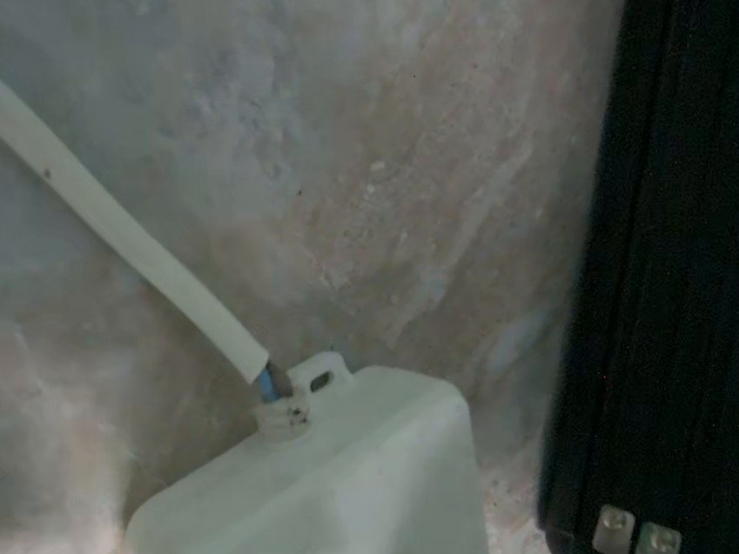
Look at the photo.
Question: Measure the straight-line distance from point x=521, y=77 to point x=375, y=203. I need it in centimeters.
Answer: around 6.6 cm

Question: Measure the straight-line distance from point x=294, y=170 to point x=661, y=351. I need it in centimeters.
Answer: around 13.5 cm

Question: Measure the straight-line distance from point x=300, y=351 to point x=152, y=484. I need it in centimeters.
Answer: around 4.6 cm

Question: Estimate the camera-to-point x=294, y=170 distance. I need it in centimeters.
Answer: around 13.9 cm

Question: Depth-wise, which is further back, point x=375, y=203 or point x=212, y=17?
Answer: point x=375, y=203

